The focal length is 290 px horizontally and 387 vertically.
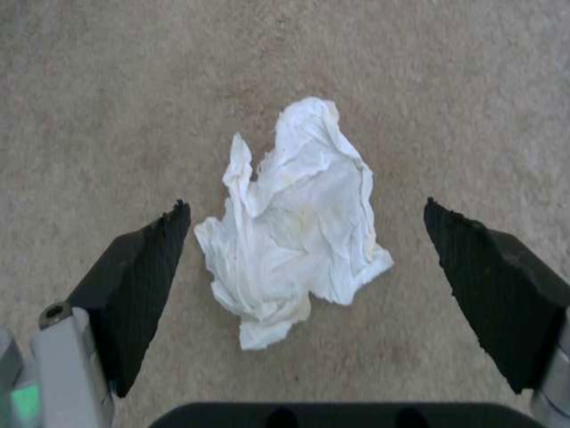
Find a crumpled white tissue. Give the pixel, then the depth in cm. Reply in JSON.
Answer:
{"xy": [296, 232], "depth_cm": 17.0}

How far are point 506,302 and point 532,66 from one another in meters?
0.171

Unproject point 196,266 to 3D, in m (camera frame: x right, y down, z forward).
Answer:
(-0.059, 0.027, 0.189)

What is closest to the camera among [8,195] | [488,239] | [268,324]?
[488,239]

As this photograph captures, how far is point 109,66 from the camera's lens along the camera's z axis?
0.741 feet

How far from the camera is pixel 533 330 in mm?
75

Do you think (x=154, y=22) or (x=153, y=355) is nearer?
(x=153, y=355)

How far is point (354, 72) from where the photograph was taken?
7.97 inches

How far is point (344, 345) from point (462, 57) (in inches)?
6.47

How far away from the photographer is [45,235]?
0.205m

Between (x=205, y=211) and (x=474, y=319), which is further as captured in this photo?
(x=205, y=211)

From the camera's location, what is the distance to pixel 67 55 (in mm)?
232

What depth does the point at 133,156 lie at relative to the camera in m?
0.209

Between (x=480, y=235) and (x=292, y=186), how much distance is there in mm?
95

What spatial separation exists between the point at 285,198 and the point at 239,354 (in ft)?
0.255

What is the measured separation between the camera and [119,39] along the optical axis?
0.230 metres

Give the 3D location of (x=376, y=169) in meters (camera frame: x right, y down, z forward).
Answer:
(0.059, -0.021, 0.188)

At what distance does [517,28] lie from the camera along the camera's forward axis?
0.644 feet
